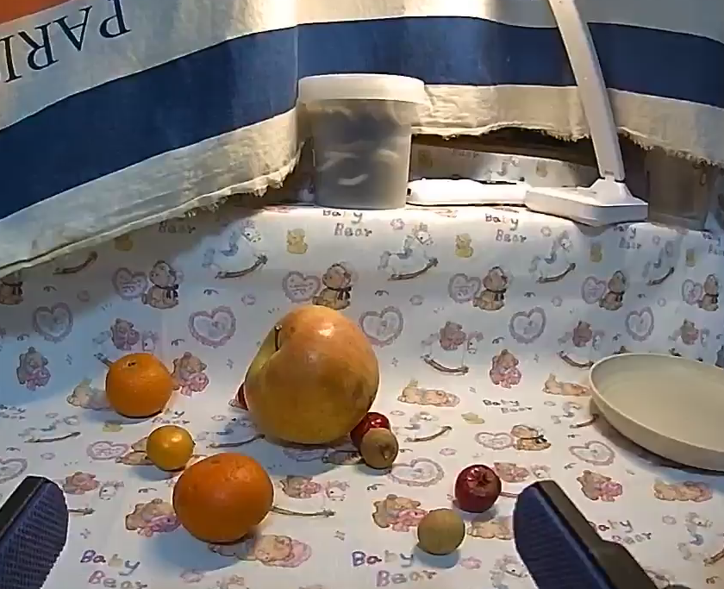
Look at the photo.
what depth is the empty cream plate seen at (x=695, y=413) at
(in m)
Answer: Roughly 0.383 m from the viewpoint.
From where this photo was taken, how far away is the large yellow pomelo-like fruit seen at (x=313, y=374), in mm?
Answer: 300 mm or so.
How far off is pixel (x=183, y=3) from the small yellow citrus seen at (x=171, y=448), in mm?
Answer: Best guess: 300 mm.
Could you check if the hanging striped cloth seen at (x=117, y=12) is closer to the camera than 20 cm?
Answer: no
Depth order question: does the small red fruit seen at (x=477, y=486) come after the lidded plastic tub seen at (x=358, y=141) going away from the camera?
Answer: no
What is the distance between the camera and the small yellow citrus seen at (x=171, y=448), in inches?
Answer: Depth: 11.3 in.
